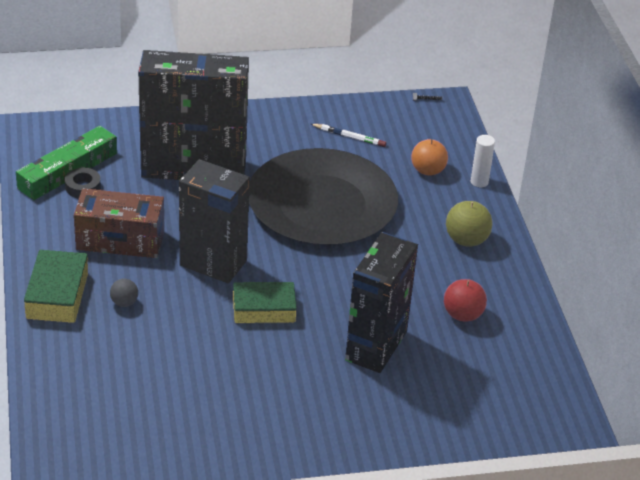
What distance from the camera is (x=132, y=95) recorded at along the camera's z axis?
4310mm

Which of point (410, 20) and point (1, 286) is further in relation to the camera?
point (410, 20)

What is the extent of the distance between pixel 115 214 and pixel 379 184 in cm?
45.6

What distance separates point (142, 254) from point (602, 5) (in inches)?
33.84

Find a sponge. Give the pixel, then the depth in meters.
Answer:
(56, 286), 2.309 meters

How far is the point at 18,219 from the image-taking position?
247.9cm

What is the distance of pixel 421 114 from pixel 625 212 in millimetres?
447

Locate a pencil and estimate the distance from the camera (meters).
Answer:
(351,135), 2.683 meters

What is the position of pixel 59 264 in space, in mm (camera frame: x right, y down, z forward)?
(-394, 37, 2345)

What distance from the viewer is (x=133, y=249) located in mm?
2419

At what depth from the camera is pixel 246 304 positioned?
2315 mm

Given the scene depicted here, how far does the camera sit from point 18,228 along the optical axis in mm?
2463

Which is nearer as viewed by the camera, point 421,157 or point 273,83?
point 421,157

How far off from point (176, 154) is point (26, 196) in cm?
25.3

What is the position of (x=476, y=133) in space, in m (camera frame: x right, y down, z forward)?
(0.274, -0.187, 2.720)

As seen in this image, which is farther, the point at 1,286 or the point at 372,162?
the point at 1,286

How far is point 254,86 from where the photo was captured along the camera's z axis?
4.374 metres

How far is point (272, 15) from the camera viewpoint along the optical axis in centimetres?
443.2

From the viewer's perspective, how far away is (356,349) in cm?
225.6
